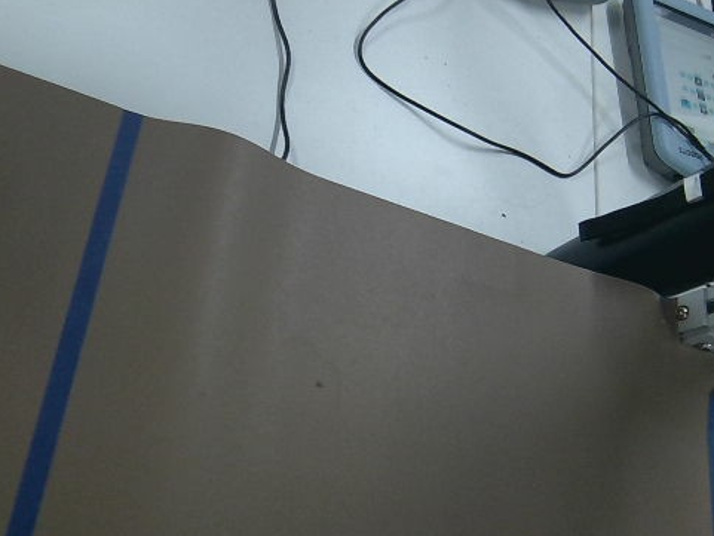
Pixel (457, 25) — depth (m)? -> 0.639 m
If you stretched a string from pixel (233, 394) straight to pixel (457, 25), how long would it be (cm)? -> 44.6 cm
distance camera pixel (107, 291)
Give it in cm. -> 31.5 cm
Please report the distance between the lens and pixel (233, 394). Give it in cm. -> 32.6 cm
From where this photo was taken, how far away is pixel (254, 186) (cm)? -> 36.5 cm
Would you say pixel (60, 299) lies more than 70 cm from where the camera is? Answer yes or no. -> no
